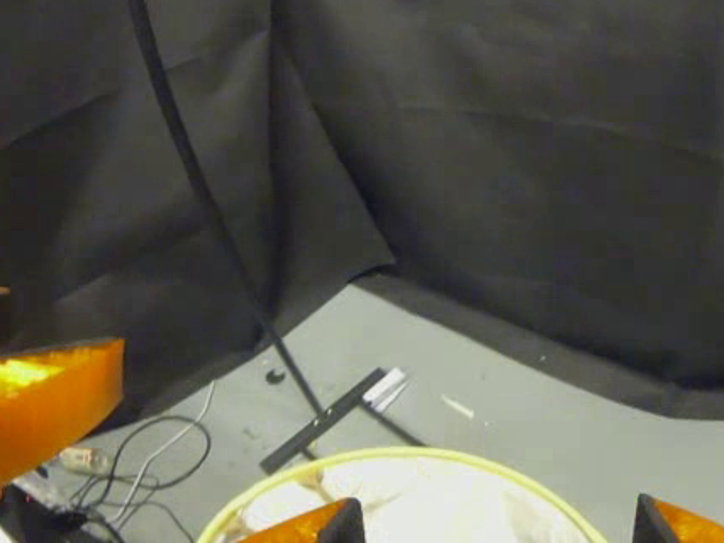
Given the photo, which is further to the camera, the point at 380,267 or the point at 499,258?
the point at 380,267

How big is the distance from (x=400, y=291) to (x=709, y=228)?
0.72 m

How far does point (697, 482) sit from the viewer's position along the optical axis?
0.69 meters

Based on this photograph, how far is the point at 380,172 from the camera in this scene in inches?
42.92

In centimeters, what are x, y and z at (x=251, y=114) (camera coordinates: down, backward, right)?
(-34.3, -102.1, -23.0)

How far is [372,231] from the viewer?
1314mm

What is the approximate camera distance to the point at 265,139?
1065 millimetres

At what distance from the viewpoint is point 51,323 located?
922mm

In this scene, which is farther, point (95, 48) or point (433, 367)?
point (433, 367)

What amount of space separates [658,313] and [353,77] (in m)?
0.76

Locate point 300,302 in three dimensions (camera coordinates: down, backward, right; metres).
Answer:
(0.082, -1.281, -0.147)

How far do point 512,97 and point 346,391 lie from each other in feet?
2.24

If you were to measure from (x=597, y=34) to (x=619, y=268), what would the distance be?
449 mm

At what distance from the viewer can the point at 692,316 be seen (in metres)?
0.80

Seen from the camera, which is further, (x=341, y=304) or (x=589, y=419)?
(x=341, y=304)

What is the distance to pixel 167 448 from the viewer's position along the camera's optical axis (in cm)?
100.2

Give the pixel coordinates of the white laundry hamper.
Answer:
(499,509)

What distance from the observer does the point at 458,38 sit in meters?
0.80
